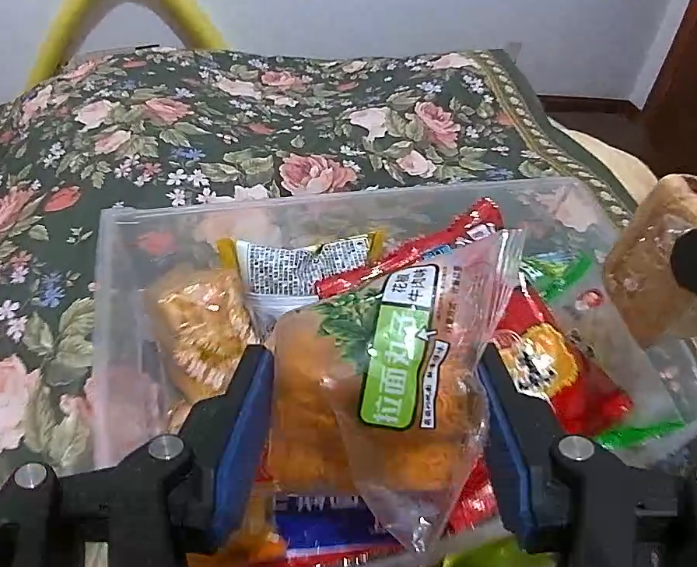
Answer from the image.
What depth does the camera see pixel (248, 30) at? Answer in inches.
46.4
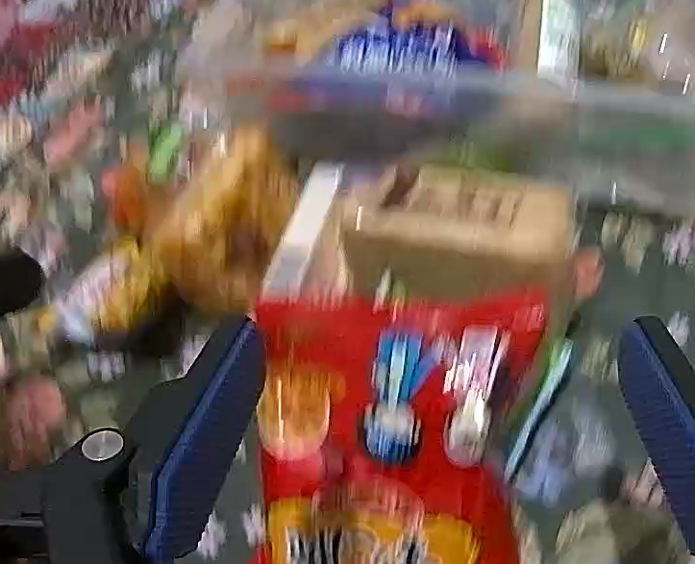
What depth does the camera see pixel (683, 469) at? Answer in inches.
2.7
